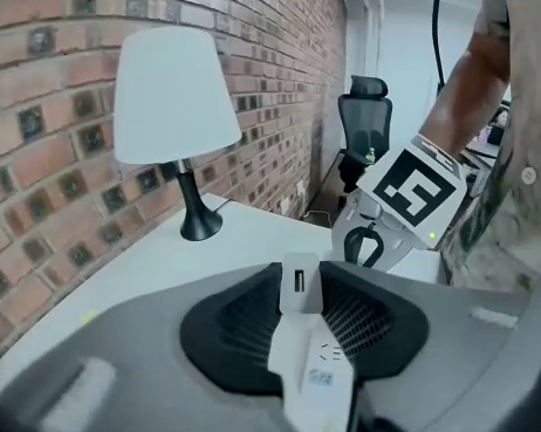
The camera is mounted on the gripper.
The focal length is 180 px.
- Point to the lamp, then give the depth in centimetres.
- (171,100), 17.9 cm
